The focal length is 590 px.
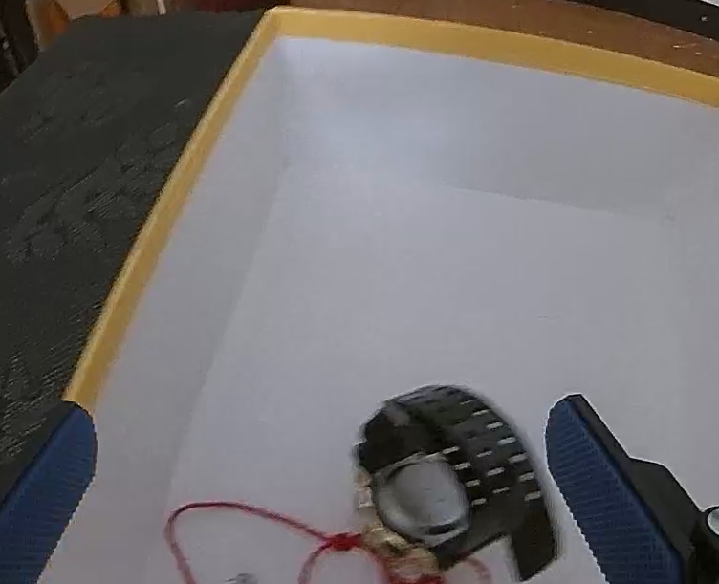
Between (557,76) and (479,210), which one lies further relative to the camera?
(479,210)

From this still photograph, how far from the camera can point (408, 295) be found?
0.29m

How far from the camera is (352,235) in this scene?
0.31 meters

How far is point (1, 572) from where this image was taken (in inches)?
2.66

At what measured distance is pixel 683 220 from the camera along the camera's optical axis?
297mm

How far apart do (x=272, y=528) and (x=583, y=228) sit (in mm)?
229

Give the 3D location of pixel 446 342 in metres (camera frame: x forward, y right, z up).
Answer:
(0.277, 0.042, -0.024)

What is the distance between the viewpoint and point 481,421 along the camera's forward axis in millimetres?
185

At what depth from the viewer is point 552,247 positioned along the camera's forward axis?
0.31 m

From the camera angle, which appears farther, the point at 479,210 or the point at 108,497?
the point at 479,210

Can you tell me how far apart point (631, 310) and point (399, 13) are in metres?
1.20

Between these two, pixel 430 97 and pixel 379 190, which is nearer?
pixel 430 97

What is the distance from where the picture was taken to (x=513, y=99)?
0.895ft

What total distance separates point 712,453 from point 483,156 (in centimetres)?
19.4

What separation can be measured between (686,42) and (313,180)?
1459mm

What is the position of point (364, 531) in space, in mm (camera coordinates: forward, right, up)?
(217, 3, -94)

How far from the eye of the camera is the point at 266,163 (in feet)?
0.96

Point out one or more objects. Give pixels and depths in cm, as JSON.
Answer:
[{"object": "yellow-rimmed box", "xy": [505, 43], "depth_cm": 24.9}]
